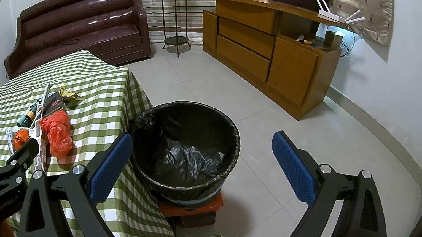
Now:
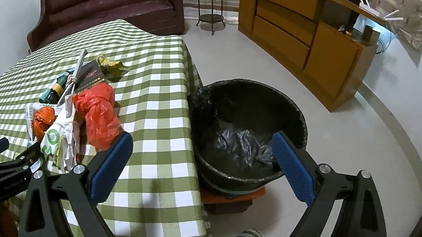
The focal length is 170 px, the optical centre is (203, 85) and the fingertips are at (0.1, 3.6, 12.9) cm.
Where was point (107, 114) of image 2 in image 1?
[62, 133]
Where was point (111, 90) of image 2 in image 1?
[66, 116]
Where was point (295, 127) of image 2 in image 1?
[232, 140]
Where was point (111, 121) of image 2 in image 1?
[64, 138]
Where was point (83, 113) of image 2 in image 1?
[46, 133]
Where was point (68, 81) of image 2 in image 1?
[37, 109]
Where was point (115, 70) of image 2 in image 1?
[73, 100]
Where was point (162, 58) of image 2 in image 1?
[107, 88]
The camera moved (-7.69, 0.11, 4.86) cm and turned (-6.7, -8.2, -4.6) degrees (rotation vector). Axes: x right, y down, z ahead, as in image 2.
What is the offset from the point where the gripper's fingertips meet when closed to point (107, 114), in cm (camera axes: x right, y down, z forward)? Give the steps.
Same point in image 1: (62, 133)
Lens distortion: too large to triangulate
Estimated depth: about 14.4 cm
Right of the camera: about -9.3 cm
Down from the camera: about 2.8 cm
Offset = (right, down, depth) - fingertips = (-9.3, 2.8, 14.4) - (0.1, 3.6, 12.9) = (-9.4, -0.8, 1.5) cm
Between the fingers? no
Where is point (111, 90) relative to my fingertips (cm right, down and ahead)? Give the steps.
Same point in image 1: (66, 116)
Lens distortion: too large to triangulate
Estimated depth: about 17.3 cm
Right of the camera: about -10.5 cm
Down from the camera: about 0.6 cm
Offset = (right, down, depth) - fingertips = (-10.5, 0.6, 17.3) - (0.1, 3.6, 12.9) = (-10.6, -3.0, 4.4) cm
Between the fingers? no
